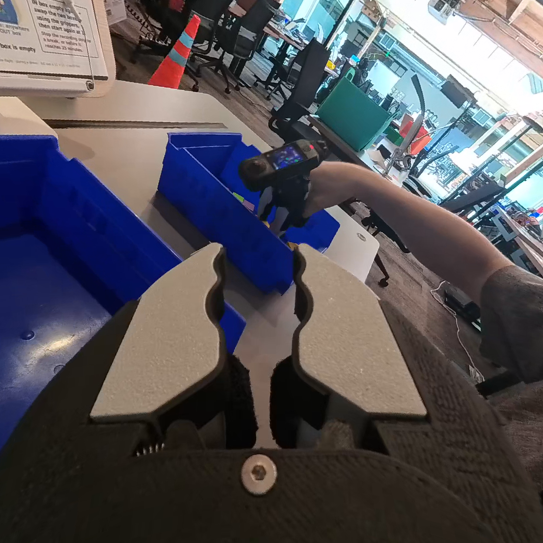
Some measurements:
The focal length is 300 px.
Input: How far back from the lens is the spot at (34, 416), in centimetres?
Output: 6.1
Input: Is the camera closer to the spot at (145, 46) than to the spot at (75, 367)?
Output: nope
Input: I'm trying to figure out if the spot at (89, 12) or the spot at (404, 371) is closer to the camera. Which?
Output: spot at (404, 371)
